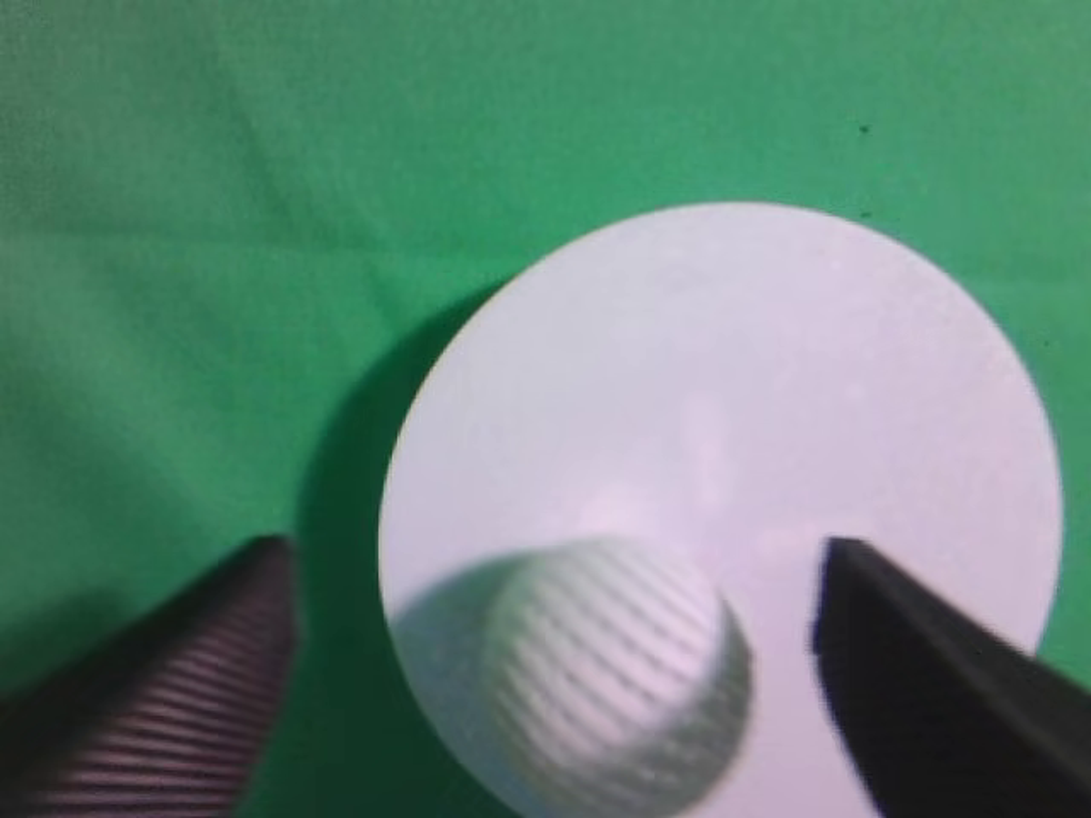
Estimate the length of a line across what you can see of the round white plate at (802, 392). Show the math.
Real size ≈ 12.2 cm
Opposite edges: (382, 510), (1061, 510)
Size in the image = 1061 - 382 = 679 px
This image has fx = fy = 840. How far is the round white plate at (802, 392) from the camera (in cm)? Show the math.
Depth = focal length * real size / size in the image = 840 * 12.2 / 679 = 15.1 cm
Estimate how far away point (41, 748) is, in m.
0.068
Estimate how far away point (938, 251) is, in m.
0.155
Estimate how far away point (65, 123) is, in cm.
17.3
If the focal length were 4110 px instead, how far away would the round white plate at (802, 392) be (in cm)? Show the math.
Depth = focal length * real size / size in the image = 4110 * 12.2 / 679 = 73.8 cm
